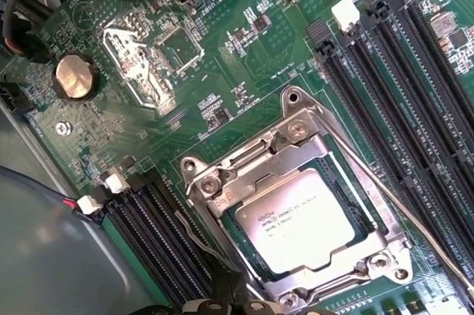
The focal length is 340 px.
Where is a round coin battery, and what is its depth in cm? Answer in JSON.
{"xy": [75, 76], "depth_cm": 16.0}
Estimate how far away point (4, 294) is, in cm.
12.5
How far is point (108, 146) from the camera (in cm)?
17.2
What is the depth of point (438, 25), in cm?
12.3
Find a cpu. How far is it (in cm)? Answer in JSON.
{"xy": [305, 218], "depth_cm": 14.9}
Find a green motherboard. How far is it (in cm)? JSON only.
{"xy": [244, 62], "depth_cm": 14.5}
